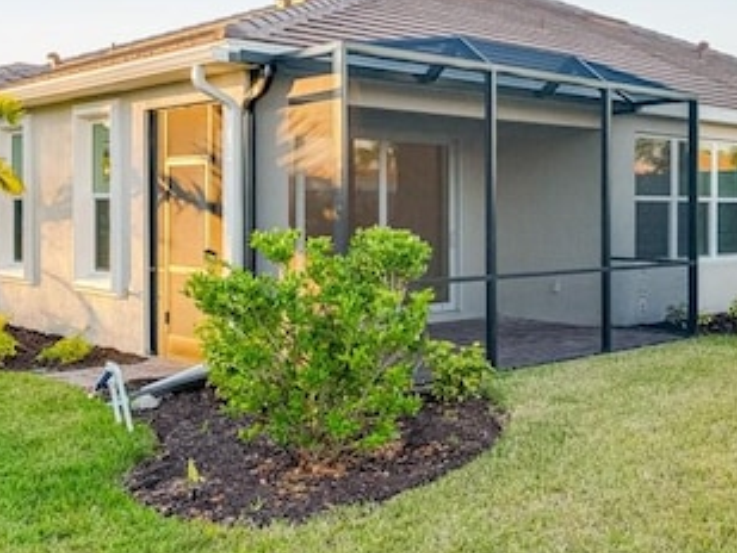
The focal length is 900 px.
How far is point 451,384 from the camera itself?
6774 mm

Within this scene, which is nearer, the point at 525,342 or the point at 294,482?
the point at 294,482

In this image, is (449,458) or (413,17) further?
(413,17)

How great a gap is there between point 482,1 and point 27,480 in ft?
32.1

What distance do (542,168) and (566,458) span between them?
6.97m

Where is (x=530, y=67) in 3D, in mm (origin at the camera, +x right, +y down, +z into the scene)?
(1609, -2079, 8693)

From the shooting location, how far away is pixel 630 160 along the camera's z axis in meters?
11.3

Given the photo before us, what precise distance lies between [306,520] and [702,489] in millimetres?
2158

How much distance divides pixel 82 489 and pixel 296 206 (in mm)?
3456

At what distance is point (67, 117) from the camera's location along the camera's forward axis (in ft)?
35.6

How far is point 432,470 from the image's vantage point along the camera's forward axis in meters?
5.46

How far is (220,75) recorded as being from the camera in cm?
856

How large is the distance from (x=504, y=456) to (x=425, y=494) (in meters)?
0.85

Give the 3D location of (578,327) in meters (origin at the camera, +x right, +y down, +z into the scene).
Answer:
(2.75, 0.68, 11.53)

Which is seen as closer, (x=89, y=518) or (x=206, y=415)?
(x=89, y=518)

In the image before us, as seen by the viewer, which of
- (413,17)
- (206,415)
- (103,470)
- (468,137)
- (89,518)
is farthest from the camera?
(468,137)

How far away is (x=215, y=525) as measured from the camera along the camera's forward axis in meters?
4.71

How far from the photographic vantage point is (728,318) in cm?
1131

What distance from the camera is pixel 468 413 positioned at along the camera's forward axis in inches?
265

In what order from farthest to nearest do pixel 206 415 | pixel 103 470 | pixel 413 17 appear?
pixel 413 17, pixel 206 415, pixel 103 470

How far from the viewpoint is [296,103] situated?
26.1 ft

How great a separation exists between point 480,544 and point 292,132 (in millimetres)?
4760

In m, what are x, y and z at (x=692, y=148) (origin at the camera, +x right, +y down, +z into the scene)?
(3.79, -1.49, 10.02)
